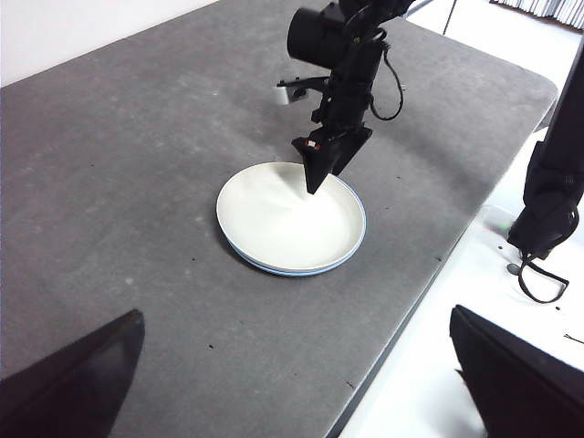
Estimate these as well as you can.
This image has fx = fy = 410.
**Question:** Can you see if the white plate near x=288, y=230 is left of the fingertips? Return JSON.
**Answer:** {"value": true}

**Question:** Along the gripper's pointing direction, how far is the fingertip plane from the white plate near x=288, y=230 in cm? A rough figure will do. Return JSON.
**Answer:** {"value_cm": 43}

